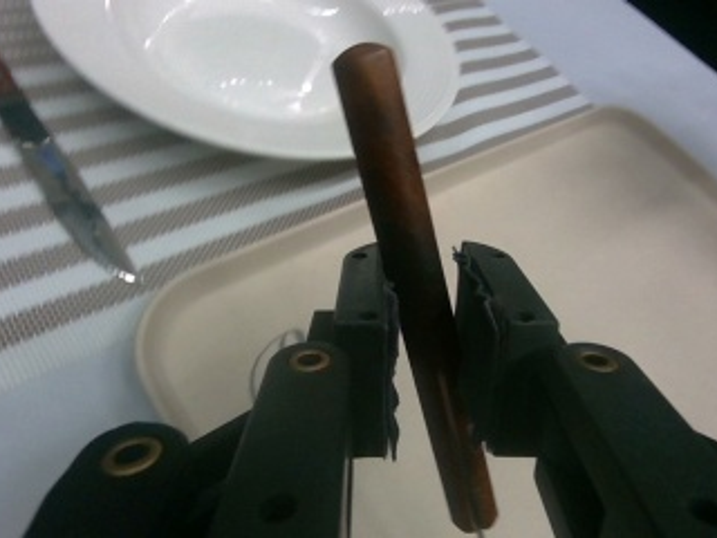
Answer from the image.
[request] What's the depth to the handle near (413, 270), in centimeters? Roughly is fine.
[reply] 9
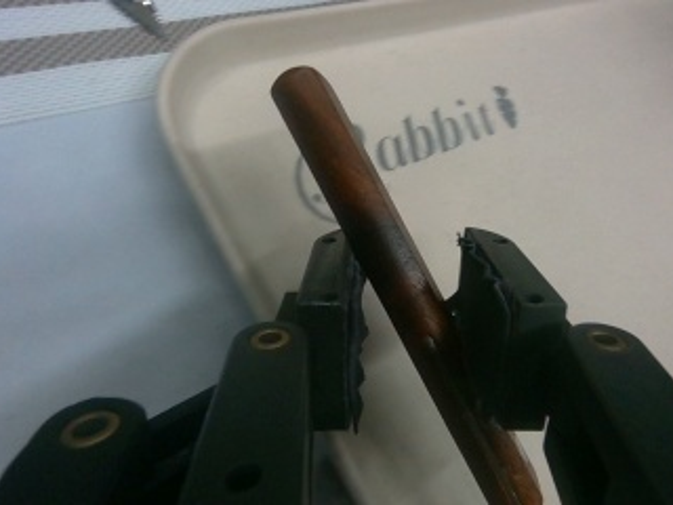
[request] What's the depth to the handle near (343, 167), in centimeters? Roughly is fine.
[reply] 9
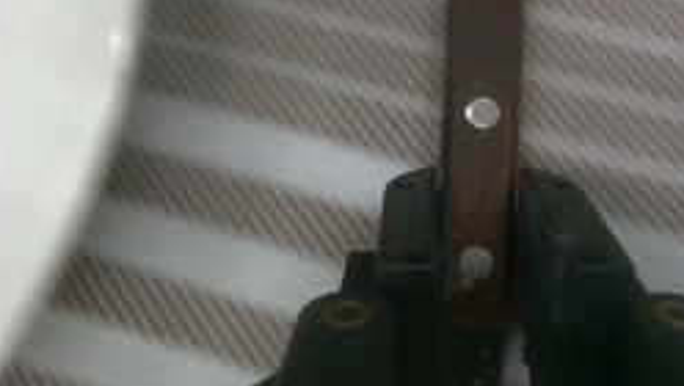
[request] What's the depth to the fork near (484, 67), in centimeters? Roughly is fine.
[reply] 9
